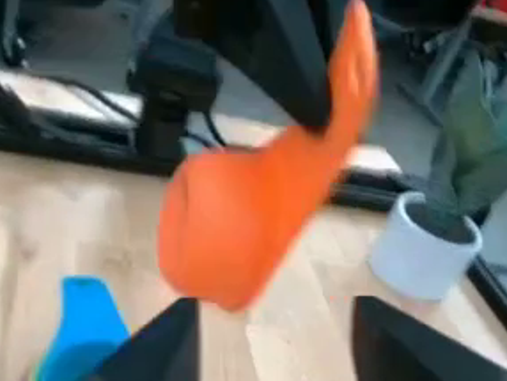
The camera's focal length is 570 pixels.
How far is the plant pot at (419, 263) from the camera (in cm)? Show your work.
Real size ≈ 9.0 cm
Opposite edges: (384, 230), (466, 273)
Size in the image = √((466 - 384)² + (273 - 230)²) = 93 px
Distance = focal length · real size / size in the image = 570 · 9.0 / 93 = 55.2 cm
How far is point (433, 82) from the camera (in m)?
3.687
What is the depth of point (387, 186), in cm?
73.5
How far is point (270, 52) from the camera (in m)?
0.172
